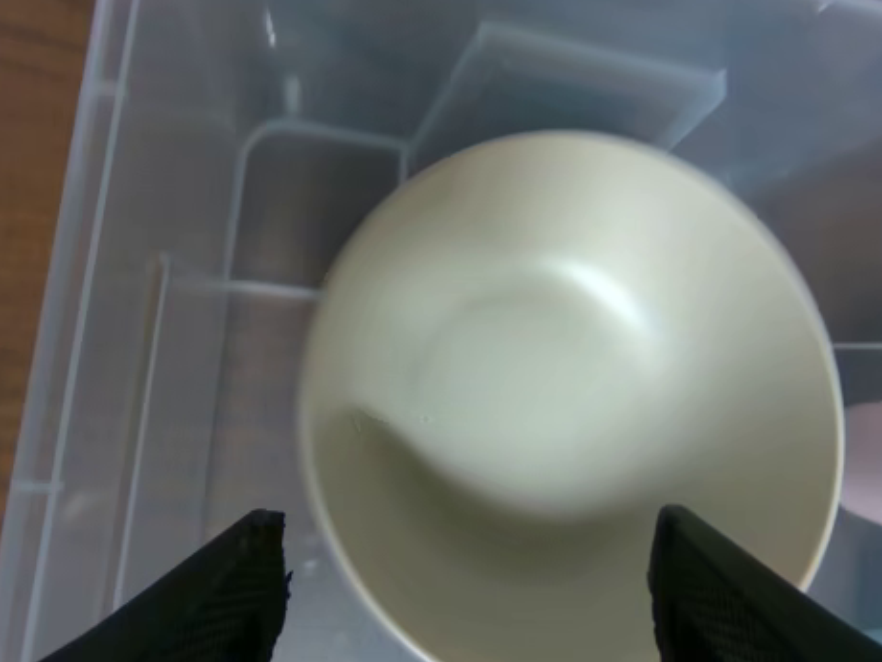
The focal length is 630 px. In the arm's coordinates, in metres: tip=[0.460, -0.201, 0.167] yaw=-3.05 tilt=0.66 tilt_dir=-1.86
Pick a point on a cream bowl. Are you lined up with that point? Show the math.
Cream bowl: pixel (566, 375)
Where the gripper would land, going straight down: (359, 476)
Offset right in the image ≈ 0.084 m
Offset up in the image ≈ 0.035 m
Image right, in the arm's axes = (cos(yaw), sin(yaw)) = (cos(-3.05), sin(-3.05)) = (-0.996, -0.091)
Image up, in the arm's axes = (-sin(yaw), cos(yaw)) = (0.091, -0.996)
Move = offset right × image right + offset up × image up = 0.084 × (-0.996, -0.091) + 0.035 × (0.091, -0.996) = (-0.080, -0.043) m
New position = tip + move = (0.460, -0.201) + (-0.080, -0.043) = (0.380, -0.244) m
Distance to move = √((-0.080)² + (-0.043)²) = 0.091 m
Lined up (within 0.02 m)? 0.091 ≥ 0.02, so no
